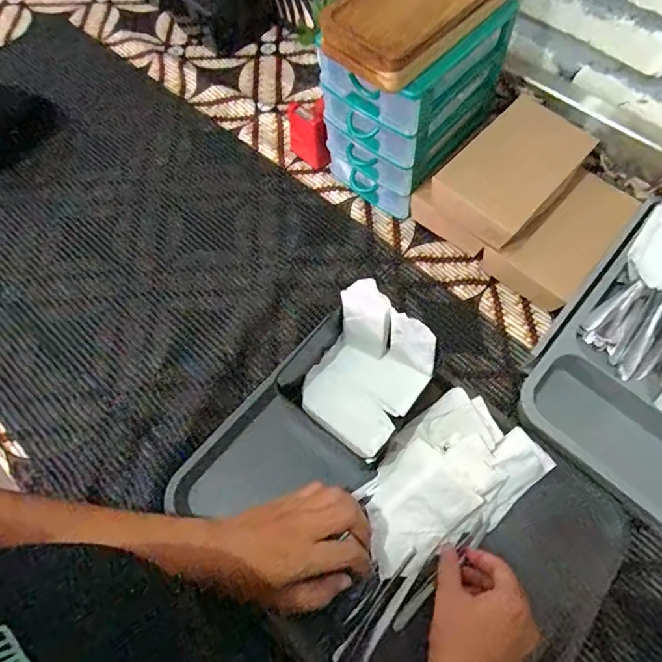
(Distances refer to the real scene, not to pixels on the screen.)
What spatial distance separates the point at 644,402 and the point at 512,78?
0.435m

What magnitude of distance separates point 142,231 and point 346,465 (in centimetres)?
38.3

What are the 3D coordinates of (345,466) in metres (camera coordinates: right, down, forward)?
(0.016, 0.131, 0.496)

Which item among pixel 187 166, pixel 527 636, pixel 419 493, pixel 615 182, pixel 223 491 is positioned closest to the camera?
pixel 527 636

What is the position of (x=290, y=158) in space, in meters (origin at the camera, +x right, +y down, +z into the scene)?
(-0.056, -0.239, 0.657)

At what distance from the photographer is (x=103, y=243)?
60.9 centimetres

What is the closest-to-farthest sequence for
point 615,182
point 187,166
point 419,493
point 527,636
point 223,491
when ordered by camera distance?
1. point 527,636
2. point 419,493
3. point 223,491
4. point 615,182
5. point 187,166

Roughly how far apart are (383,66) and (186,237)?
0.330m

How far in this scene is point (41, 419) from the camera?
1.767ft

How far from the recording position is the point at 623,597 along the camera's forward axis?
0.437 metres

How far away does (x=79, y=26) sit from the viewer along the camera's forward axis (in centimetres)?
78.8

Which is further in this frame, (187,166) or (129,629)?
(187,166)

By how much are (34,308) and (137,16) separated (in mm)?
544

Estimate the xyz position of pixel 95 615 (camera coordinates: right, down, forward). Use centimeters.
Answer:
(-16.2, 19.5, 37.2)

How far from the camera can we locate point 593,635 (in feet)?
1.408

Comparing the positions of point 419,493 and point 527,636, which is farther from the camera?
point 419,493

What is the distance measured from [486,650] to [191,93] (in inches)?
29.27

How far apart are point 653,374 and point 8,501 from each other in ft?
1.935

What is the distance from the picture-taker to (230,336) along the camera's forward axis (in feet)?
1.873

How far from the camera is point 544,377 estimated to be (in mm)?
510

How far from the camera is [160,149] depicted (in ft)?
2.216

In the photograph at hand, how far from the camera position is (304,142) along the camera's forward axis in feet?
2.084

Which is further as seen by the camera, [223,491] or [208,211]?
[208,211]
